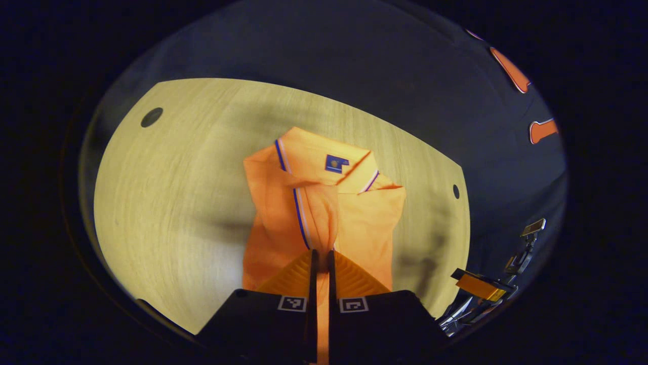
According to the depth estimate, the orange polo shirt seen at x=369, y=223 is 23.1 centimetres from the camera.
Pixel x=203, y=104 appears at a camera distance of 20.1 centimetres.
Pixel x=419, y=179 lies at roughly 31.5 centimetres from the camera.
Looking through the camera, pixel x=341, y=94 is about 28.4 centimetres away.
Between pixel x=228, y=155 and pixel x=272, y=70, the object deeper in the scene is pixel x=272, y=70.
